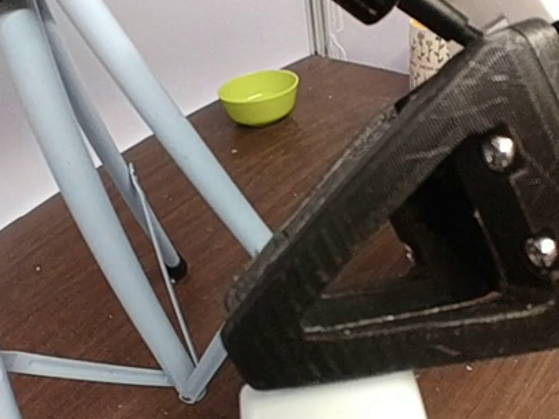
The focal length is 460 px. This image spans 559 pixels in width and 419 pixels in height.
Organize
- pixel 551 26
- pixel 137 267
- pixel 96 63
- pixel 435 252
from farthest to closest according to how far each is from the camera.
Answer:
pixel 96 63 → pixel 137 267 → pixel 435 252 → pixel 551 26

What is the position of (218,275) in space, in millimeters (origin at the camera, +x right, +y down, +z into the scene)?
(-56, 59, 414)

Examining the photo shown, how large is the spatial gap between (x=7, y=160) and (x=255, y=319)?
23.48 inches

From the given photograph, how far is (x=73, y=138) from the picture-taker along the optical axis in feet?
0.58

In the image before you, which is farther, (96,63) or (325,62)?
(325,62)

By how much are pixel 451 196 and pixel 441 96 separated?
0.03 m

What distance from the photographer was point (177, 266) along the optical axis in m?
0.40

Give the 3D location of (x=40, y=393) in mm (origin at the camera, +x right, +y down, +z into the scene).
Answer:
(-207, 148, 335)

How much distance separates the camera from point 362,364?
82mm

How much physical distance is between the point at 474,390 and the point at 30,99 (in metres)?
0.31

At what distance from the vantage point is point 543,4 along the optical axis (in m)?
0.09

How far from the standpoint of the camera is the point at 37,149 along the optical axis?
0.58 meters

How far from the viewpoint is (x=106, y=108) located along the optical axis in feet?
2.08

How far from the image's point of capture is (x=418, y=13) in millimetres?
108

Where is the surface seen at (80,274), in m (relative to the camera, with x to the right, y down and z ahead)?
(-0.208, 0.063, 0.448)

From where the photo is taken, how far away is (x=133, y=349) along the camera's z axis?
0.36 meters

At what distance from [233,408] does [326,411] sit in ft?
0.81

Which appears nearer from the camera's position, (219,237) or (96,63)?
(219,237)

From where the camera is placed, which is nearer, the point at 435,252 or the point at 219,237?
the point at 435,252

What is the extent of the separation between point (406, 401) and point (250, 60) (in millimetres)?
774

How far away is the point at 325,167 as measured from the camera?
0.52m

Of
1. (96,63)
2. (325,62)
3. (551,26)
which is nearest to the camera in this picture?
(551,26)
